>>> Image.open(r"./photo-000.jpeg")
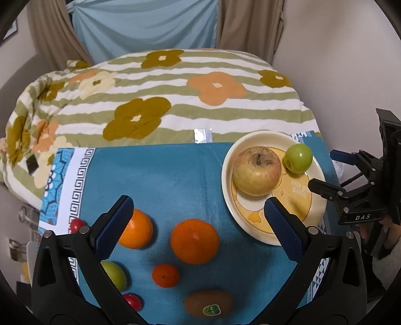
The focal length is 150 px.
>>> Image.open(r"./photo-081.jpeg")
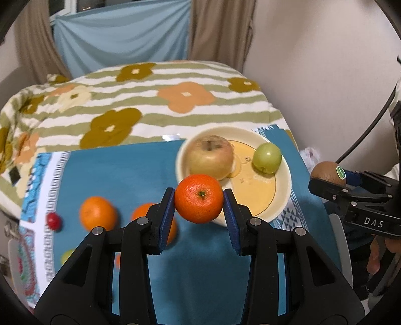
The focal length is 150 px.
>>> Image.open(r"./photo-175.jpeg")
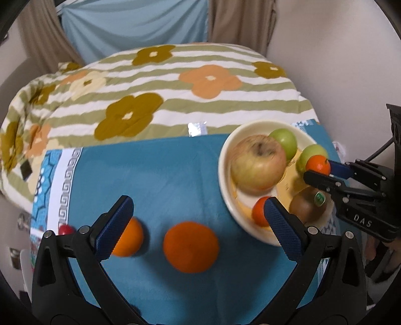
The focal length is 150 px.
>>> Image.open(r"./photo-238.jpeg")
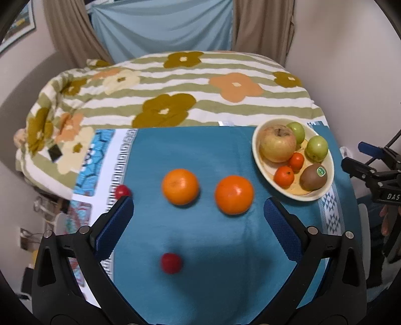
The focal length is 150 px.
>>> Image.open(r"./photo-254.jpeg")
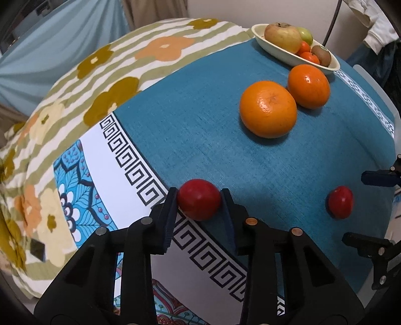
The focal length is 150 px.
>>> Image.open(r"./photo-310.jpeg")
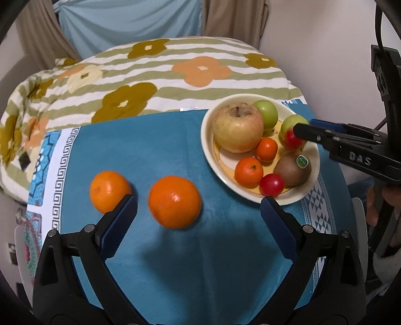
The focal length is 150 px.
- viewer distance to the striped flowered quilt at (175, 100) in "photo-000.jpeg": 62.7 centimeters
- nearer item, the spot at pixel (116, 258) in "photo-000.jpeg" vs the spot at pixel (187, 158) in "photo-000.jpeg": The spot at pixel (116, 258) in "photo-000.jpeg"
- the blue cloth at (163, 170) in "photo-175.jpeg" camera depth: 22.7 centimeters
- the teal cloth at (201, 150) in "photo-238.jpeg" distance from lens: 31.4 centimeters
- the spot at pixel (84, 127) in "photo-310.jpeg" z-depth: 25.8 centimeters
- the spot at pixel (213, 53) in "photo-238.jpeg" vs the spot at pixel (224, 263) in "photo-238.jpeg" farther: The spot at pixel (213, 53) in "photo-238.jpeg"
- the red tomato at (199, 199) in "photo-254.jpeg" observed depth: 10.2 centimeters
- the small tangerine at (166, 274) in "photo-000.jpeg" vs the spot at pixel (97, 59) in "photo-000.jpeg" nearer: The small tangerine at (166, 274) in "photo-000.jpeg"
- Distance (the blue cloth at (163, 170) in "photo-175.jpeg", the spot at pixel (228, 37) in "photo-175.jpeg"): 130.1 centimeters
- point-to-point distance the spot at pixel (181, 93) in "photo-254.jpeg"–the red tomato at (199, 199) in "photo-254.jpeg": 14.2 centimeters
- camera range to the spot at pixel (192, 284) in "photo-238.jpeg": 17.2 centimeters
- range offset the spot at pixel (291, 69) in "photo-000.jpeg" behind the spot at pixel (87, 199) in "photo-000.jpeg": 67.0 centimeters
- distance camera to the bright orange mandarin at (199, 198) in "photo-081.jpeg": 10.4 centimeters
